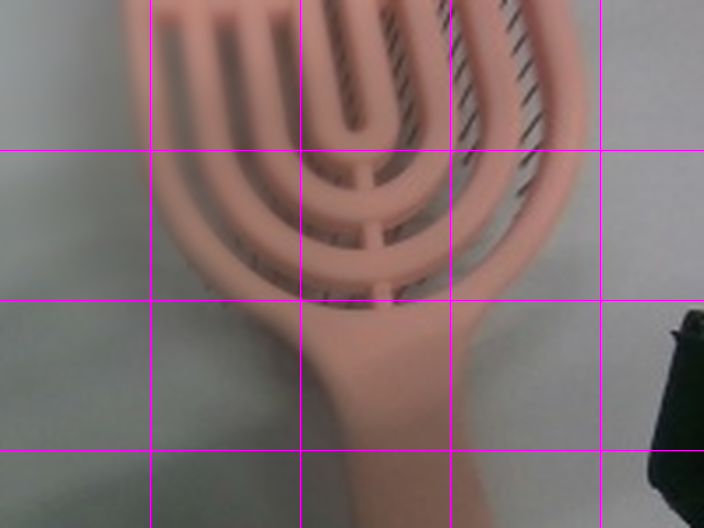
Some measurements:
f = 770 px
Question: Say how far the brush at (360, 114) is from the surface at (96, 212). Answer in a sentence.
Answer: The distance from the brush at (360, 114) to the surface at (96, 212) is 59 millimetres.

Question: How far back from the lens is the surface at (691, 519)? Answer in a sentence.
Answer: Relative to the camera, the surface at (691, 519) sits at a depth of 94 millimetres.

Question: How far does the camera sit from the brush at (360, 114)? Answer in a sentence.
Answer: The range from the camera to the brush at (360, 114) is 132 millimetres.

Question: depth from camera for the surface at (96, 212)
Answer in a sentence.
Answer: The distance from the camera to the surface at (96, 212) comes out to 153 millimetres.

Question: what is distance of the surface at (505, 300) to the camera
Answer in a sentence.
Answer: In this image, the depth of the surface at (505, 300) is roughly 155 millimetres.

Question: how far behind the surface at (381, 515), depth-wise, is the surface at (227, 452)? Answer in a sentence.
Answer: The range offset of the surface at (227, 452) beyond the surface at (381, 515) is 24 millimetres.

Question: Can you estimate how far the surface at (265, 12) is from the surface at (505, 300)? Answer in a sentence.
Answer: The estimated distance from the surface at (265, 12) to the surface at (505, 300) is 70 millimetres.

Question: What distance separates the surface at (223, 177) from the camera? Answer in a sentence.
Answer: In this image, the depth of the surface at (223, 177) is roughly 125 millimetres.

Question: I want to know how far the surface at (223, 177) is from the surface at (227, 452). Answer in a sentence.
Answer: The surface at (227, 452) lies at a distance from the surface at (223, 177) of about 52 millimetres.

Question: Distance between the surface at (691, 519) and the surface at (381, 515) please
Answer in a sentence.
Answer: The straight-line distance between the surface at (691, 519) and the surface at (381, 515) is 42 millimetres.

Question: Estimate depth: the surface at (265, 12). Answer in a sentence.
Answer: Along the camera's viewing axis, the surface at (265, 12) is 132 millimetres out.

